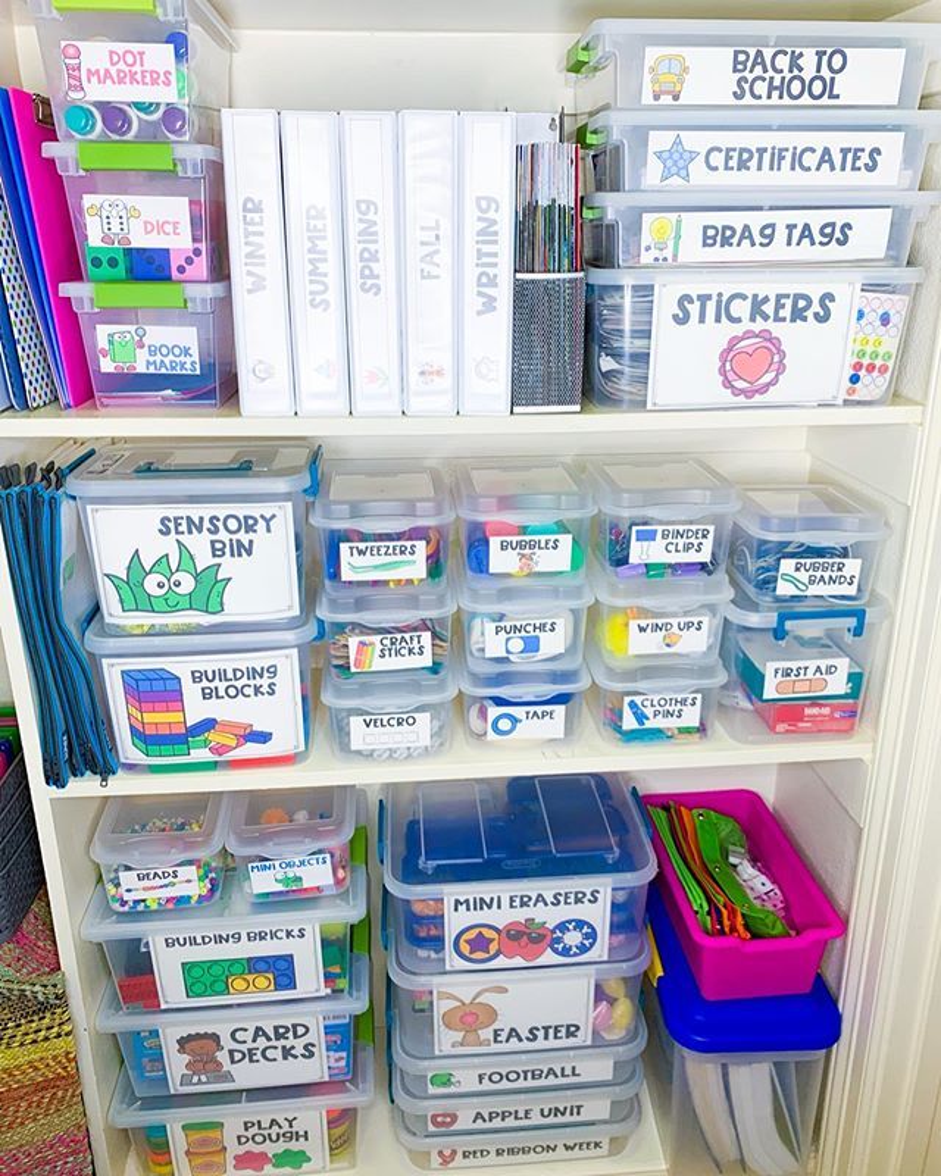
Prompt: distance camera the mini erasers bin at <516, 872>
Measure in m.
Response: 1.691 m

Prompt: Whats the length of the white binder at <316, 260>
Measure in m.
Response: 0.276 m

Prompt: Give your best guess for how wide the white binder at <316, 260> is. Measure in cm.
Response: 4.8 cm

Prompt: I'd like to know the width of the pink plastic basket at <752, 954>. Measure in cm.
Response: 16.2 cm

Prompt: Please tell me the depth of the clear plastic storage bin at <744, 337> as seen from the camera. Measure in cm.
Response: 150.6 cm

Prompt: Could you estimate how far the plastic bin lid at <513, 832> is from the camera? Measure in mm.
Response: 1758 mm

